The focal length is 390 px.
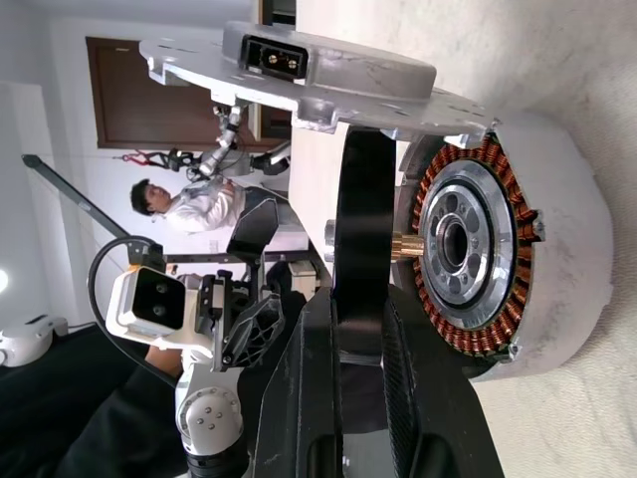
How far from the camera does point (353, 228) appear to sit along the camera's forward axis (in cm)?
9.2

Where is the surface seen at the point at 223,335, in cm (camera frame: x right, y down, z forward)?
(-6.2, 6.7, 26.3)

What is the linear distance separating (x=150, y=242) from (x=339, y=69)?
27.0 cm

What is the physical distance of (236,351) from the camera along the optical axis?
249mm

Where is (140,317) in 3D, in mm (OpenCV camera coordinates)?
(-112, 53, 250)

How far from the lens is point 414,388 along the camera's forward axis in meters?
0.065

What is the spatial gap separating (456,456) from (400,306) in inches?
1.37

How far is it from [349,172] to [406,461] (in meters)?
0.061

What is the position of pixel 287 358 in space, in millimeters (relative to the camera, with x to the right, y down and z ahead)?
(-5, 23, 74)

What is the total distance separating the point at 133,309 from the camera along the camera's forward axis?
0.247m

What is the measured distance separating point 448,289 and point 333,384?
110mm

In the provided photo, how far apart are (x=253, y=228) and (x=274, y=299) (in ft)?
0.250

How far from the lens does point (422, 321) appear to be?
0.081 meters

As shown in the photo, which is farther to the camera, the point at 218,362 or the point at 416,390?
the point at 218,362

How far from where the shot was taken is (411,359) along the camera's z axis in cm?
7.0

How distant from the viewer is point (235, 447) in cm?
33.2

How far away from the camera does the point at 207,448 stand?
321 millimetres

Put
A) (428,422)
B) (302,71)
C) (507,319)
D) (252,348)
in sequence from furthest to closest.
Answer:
(252,348), (507,319), (302,71), (428,422)

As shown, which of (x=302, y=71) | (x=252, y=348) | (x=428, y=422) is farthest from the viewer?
(x=252, y=348)

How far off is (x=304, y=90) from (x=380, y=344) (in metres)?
0.063

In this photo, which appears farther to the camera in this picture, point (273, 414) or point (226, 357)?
point (226, 357)

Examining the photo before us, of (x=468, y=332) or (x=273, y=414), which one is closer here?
(x=273, y=414)

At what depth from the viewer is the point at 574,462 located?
148 mm
